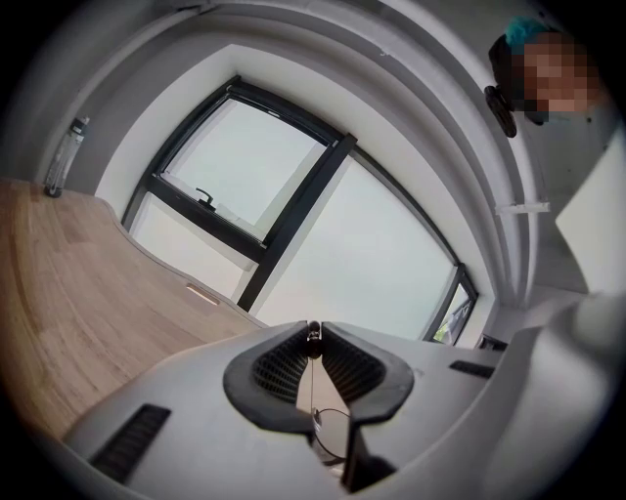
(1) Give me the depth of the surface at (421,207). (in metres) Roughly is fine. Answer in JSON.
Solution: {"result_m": 1.00}
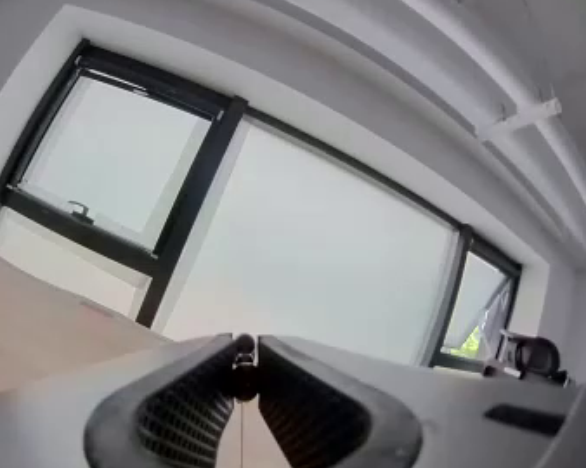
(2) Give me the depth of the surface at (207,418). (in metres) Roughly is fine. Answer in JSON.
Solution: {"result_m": 0.08}
